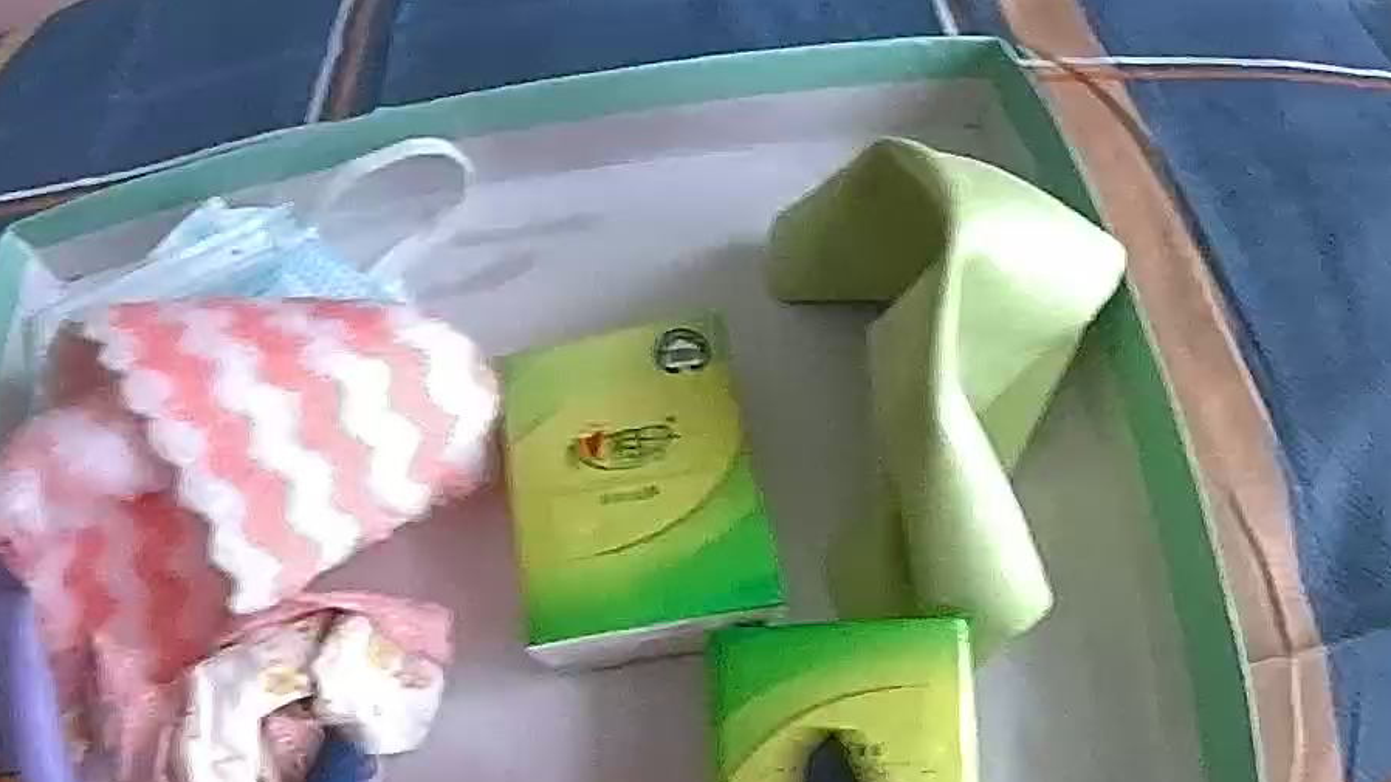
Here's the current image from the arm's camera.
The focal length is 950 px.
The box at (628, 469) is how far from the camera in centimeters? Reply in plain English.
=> Somewhere near 17.7cm.
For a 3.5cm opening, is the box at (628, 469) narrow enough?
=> No
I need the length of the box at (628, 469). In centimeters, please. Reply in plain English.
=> 6.4cm.
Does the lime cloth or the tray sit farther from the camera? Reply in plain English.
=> The tray is further away.
